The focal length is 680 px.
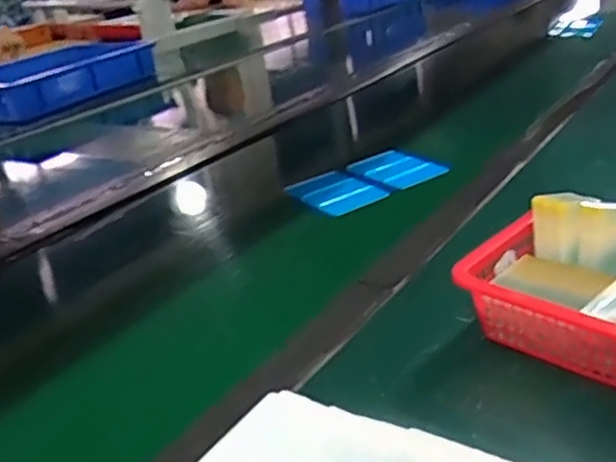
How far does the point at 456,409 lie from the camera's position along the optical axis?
17.64 inches

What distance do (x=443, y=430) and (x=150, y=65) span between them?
149.0cm

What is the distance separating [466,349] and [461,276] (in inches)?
2.34

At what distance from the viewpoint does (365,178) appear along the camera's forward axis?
2.900 ft

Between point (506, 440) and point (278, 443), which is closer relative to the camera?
point (506, 440)

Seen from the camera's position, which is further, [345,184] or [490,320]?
[345,184]

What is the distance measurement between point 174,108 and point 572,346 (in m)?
2.123

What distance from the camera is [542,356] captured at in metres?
0.482

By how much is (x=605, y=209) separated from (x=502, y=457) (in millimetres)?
232

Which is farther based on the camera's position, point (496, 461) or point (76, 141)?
point (76, 141)

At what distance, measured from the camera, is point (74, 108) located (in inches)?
63.11

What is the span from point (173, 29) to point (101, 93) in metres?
0.847

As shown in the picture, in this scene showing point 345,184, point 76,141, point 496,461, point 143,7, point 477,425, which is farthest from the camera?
point 143,7

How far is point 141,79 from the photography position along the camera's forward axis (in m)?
1.734

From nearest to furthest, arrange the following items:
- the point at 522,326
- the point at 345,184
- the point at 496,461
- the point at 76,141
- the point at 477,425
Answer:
the point at 496,461 < the point at 477,425 < the point at 522,326 < the point at 345,184 < the point at 76,141

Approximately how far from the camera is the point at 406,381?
480mm

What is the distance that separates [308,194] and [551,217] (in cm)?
36.4

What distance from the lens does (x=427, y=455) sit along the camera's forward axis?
419mm

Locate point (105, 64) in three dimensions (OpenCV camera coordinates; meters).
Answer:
(-0.481, -0.399, 1.675)

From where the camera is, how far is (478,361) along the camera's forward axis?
1.621 ft

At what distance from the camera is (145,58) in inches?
68.06

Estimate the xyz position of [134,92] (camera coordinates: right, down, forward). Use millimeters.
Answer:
(-430, -346, 1737)

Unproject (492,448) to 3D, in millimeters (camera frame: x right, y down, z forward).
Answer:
(114, 135, 411)
